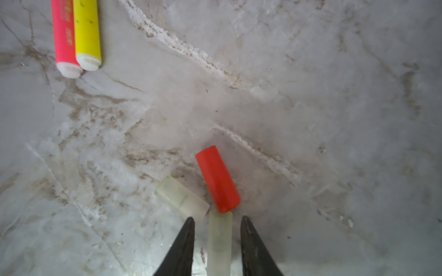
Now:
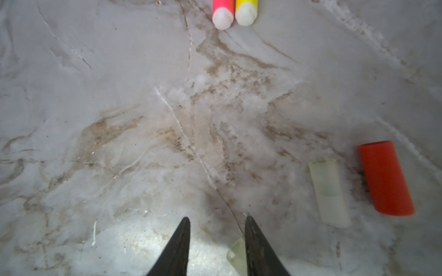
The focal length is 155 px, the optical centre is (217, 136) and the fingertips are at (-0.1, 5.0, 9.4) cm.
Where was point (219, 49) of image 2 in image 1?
[77, 95]
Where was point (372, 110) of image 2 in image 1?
[209, 119]
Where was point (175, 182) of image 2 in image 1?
[54, 229]
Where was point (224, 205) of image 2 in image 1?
[100, 240]
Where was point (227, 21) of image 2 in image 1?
[73, 71]
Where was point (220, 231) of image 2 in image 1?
[99, 266]
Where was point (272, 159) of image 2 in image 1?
[135, 184]
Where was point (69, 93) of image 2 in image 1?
out of view
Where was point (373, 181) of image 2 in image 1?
[208, 185]
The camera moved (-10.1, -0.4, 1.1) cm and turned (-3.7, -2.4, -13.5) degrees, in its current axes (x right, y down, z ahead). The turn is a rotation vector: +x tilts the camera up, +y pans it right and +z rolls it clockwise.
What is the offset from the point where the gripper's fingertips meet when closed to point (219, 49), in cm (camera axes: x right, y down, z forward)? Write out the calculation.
In image 1: (77, 95)
Lens distortion: small
With the camera's turn undone = (77, 95) rotated by (3.7, 2.4, 13.5) degrees = (99, 55)
Shift in x = 99 - 219 = -120 px
Pixels from centre = 99 - 217 = -118 px
Depth = (focal length * move right - pixels from centre * move ahead) / shift = (155 * (-10.1) - (-118) * 1.1) / (-120) = (-1565.5 - (-129.8)) / (-120) = -1435.7 / (-120) = 12.0 cm
Right of the camera: about 0.1 cm
Down from the camera: about -6.3 cm
From the fingertips = (right, down, depth) - fingertips = (0.1, -6.3, 12.0) - (-0.1, 5.0, 9.4) = (0.2, -11.3, 2.6) cm
Is that point where the fingertips would close? no
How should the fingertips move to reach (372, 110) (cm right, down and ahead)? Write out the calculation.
In image 1: (209, 119)
Lens distortion: small
With the camera's turn undone = (209, 119) rotated by (3.7, 2.4, 13.5) degrees = (221, 108)
Shift in x = 221 - 372 = -151 px
Pixels from centre = 221 - 217 = 4 px
Depth = (focal length * move right - pixels from centre * move ahead) / shift = (155 * (-10.1) - 4 * 1.1) / (-151) = (-1565.5 - 4.4) / (-151) = -1569.9 / (-151) = 10.4 cm
Right of the camera = (x - centre x) * depth / focal length = (372 - 217) * 10.4 / 155 = 10.4 cm
Down from the camera = (y - centre y) * depth / focal length = (110 - 136) * 10.4 / 155 = -1.7 cm
From the fingertips = (right, down, depth) - fingertips = (10.4, -1.7, 10.4) - (-0.1, 5.0, 9.4) = (10.5, -6.7, 1.0) cm
Is that point where the fingertips would close? no
